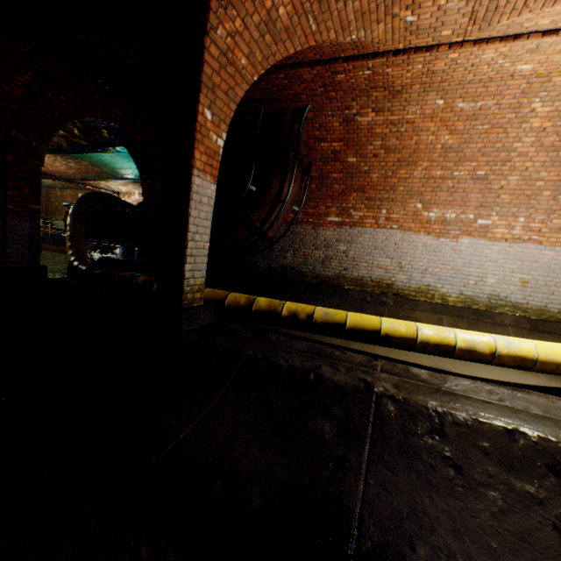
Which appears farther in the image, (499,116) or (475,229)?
(475,229)

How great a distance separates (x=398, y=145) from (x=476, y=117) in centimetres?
145

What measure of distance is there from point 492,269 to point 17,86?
1042 cm

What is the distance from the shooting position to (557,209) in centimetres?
579

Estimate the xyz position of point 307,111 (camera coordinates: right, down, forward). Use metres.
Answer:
(0.59, -3.73, 6.20)

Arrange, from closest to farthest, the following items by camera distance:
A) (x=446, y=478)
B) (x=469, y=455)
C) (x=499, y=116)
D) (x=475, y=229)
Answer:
(x=446, y=478), (x=469, y=455), (x=499, y=116), (x=475, y=229)

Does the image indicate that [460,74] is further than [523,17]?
Yes

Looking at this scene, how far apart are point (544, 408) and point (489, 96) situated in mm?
5346

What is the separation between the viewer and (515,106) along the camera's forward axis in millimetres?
5074

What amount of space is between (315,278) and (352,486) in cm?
630

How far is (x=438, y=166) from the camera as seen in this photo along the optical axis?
6.29 metres

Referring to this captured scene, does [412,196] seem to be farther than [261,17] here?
Yes

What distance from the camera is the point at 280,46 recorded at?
3512mm

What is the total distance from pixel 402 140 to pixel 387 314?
13.0 ft

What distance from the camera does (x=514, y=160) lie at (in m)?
5.73

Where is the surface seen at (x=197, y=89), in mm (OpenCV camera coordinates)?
(-878, -2022, 2975)

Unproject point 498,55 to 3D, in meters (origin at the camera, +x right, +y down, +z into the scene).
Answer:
(3.20, -3.30, 4.12)

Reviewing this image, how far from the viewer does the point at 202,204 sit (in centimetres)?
343

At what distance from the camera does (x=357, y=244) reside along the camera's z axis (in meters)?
7.39

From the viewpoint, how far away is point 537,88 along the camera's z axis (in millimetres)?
4723

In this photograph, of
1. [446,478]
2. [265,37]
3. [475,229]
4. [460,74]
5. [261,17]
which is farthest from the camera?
[475,229]

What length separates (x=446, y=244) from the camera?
6.63 m

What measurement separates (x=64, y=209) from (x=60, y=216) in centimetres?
79
